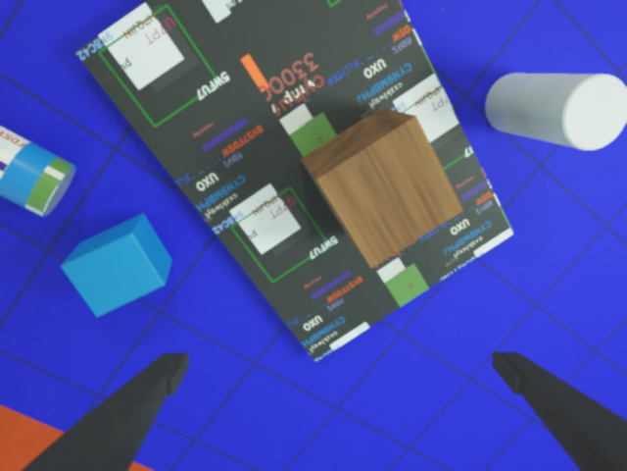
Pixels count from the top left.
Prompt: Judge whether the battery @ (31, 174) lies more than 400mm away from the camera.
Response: Nope.

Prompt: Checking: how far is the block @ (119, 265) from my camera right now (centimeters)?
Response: 20.6cm.

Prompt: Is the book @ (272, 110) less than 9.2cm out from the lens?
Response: Nope.

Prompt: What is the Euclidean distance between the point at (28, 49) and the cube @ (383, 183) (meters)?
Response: 0.158m.

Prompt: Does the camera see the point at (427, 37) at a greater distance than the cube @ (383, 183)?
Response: Yep.

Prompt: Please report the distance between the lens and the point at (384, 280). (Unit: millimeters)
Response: 254mm.

